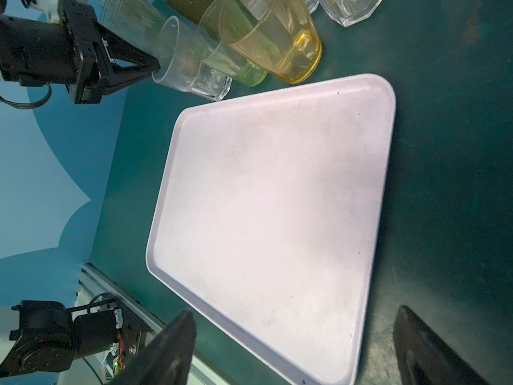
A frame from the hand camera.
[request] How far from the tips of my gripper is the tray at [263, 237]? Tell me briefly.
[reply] 17.6 cm from the fingertips.
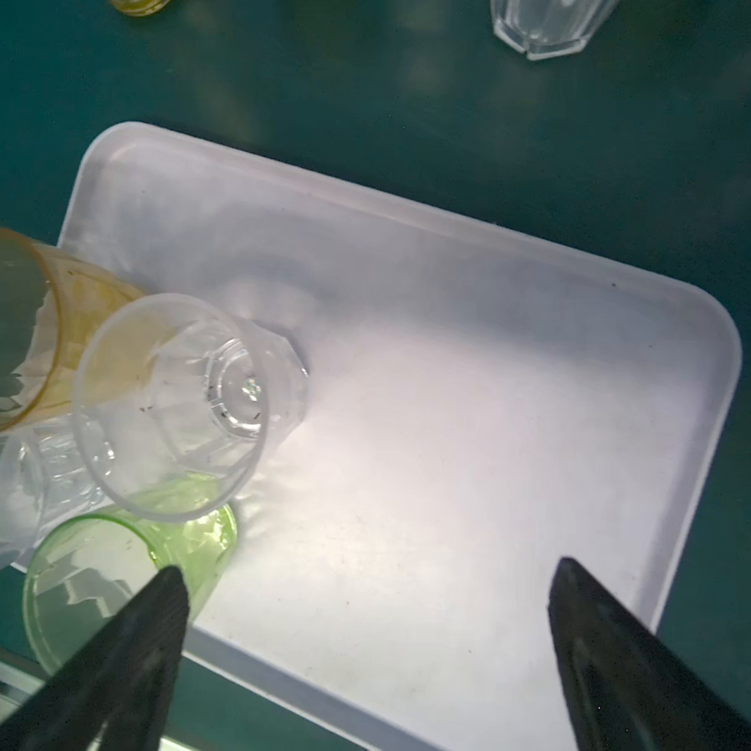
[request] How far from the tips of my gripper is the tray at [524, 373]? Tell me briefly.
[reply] 16.8 cm from the fingertips.
